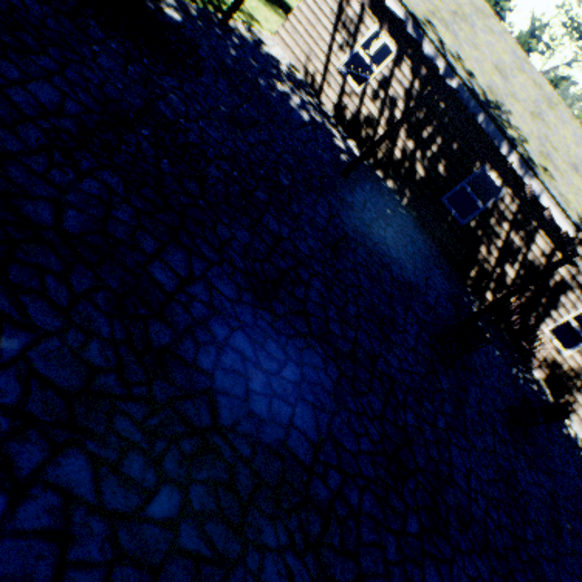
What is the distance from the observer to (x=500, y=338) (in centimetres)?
1407

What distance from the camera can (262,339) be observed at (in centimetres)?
634

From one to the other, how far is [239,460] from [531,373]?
12.1 m

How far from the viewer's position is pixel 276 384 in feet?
19.8

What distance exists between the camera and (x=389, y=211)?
44.1 ft

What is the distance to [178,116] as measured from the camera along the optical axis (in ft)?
26.9

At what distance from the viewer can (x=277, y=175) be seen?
31.4ft

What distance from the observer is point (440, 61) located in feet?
42.8

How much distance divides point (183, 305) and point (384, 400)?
356cm

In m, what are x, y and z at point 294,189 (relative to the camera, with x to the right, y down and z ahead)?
(0.12, -2.00, 9.77)

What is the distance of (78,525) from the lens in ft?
12.1

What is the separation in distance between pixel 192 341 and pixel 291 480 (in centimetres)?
183

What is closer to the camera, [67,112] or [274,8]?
[67,112]

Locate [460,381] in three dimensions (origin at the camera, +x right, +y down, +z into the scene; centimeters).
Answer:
(357, 189, 1006)

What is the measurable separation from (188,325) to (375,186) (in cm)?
960

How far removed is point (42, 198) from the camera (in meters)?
5.24

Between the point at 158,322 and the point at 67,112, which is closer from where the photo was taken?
the point at 158,322

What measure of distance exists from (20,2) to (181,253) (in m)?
4.13

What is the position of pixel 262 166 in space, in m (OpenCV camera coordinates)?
(-0.49, -2.33, 9.32)

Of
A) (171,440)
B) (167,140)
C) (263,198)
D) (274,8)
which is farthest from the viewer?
(274,8)

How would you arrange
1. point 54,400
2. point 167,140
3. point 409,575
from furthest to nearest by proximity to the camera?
point 167,140 > point 409,575 > point 54,400

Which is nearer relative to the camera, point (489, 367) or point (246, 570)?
point (246, 570)

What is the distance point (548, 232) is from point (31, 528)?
10729mm
